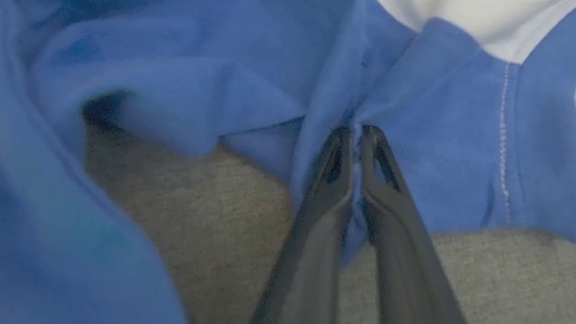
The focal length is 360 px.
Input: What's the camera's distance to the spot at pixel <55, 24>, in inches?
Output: 4.1 inches.
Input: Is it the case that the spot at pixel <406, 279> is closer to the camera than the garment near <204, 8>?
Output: Yes.
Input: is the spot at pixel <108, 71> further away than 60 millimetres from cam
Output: Yes.
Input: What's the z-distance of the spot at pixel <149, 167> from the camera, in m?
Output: 0.106 metres.
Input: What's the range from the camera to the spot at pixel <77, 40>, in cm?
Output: 10.2 centimetres.
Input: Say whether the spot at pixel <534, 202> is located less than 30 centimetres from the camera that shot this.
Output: Yes.
